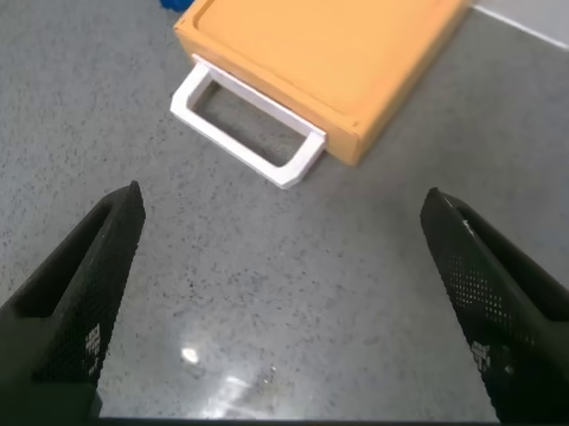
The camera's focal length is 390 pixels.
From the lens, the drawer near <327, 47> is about 321 millimetres away.
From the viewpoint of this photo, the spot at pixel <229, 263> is 364 millimetres away.
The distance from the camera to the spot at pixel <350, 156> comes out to 344 millimetres.
